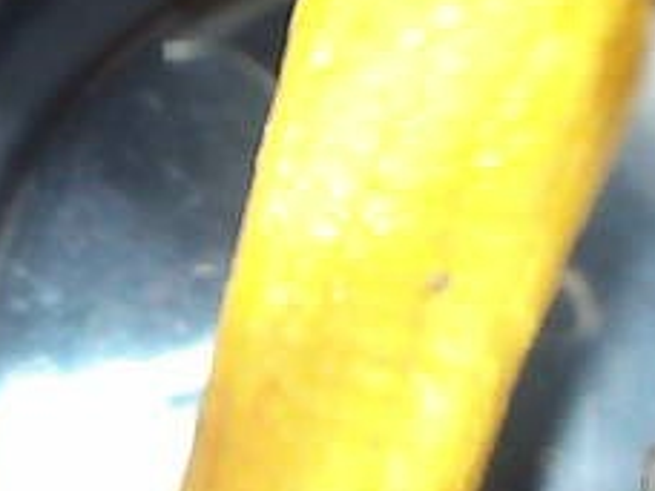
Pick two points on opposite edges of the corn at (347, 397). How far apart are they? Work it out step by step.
Real size: about 3.0 cm
Endpoints: (215, 358), (496, 441)
Apparent size = sqrt((496 - 215)^2 + (441 - 358)^2) = 293 px
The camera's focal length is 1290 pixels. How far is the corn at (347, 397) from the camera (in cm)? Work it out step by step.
Distance = focal length * real size / apparent size = 1290 * 3.0 / 293 = 13.2 cm
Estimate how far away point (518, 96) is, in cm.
12.6
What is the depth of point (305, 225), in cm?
13.1
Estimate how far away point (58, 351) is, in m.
0.192
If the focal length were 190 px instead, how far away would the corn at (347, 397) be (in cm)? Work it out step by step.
Distance = focal length * real size / apparent size = 190 * 3.0 / 293 = 1.9 cm
